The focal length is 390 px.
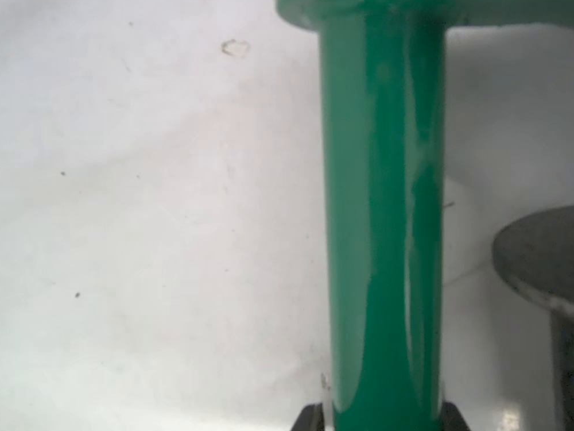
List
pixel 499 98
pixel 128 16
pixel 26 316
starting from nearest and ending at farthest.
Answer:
1. pixel 499 98
2. pixel 128 16
3. pixel 26 316

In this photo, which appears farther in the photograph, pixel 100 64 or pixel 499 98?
pixel 100 64

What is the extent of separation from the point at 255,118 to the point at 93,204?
0.154ft

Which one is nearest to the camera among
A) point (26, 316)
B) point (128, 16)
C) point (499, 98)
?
point (499, 98)

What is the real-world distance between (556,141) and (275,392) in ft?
0.29

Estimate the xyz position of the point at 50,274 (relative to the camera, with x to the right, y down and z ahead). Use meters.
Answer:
(-0.059, 0.014, 0.114)

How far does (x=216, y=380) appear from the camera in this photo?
0.352ft

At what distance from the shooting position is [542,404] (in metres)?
0.08

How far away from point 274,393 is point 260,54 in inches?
3.06

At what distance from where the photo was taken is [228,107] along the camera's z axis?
90mm

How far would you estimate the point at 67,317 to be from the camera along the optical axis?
0.379ft

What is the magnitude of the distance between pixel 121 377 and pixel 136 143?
0.06m

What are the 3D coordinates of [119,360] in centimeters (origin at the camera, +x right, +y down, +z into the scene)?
(-4.2, 3.6, 11.4)

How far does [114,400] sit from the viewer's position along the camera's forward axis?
0.12 metres

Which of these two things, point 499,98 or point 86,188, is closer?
point 499,98

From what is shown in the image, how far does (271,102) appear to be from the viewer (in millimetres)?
87

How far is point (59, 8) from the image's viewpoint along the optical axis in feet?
0.32

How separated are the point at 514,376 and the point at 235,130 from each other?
8.4cm

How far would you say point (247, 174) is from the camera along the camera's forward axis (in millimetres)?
92

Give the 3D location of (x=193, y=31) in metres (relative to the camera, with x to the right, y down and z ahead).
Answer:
(-0.019, -0.038, 0.089)

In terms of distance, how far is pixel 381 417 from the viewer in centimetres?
6.7

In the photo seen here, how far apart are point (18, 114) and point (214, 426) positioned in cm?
8.8
